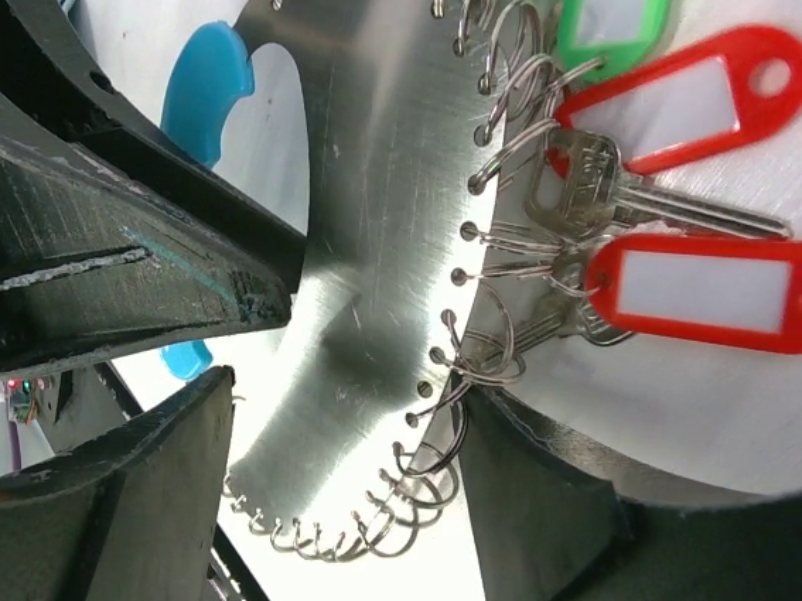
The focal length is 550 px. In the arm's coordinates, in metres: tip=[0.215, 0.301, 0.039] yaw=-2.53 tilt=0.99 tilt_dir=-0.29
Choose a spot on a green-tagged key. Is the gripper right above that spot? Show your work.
Green-tagged key: at (614, 10)
Going straight down, the gripper lands at: (409, 355)
Error right in the image ≈ 0.054 m
Error up in the image ≈ 0.086 m
Image right, in the arm's axes = (cos(yaw), sin(yaw)) = (cos(-2.53), sin(-2.53)) = (-0.819, -0.574)
Image up, in the arm's axes = (-sin(yaw), cos(yaw)) = (0.574, -0.819)
Move = error right × image right + error up × image up = 0.054 × (-0.819, -0.574) + 0.086 × (0.574, -0.819) = (0.005, -0.101) m
New position = tip + move = (0.215, 0.301) + (0.005, -0.101) = (0.220, 0.200) m
Distance to move = √(0.005² + (-0.101)²) = 0.101 m
Lined up (within 0.02 m)? 0.101 ≥ 0.02, so no
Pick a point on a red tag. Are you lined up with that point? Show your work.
Red tag: at (715, 290)
Going straight down, the gripper lands at: (409, 355)
Error right in the image ≈ 0.079 m
Error up in the image ≈ 0.028 m
Image right, in the arm's axes = (cos(yaw), sin(yaw)) = (cos(-2.53), sin(-2.53)) = (-0.819, -0.574)
Image up, in the arm's axes = (-sin(yaw), cos(yaw)) = (0.574, -0.819)
Move = error right × image right + error up × image up = 0.079 × (-0.819, -0.574) + 0.028 × (0.574, -0.819) = (-0.049, -0.068) m
New position = tip + move = (0.215, 0.301) + (-0.049, -0.068) = (0.166, 0.233) m
Distance to move = √((-0.049)² + (-0.068)²) = 0.084 m
Lined up (within 0.02 m)? 0.084 ≥ 0.02, so no
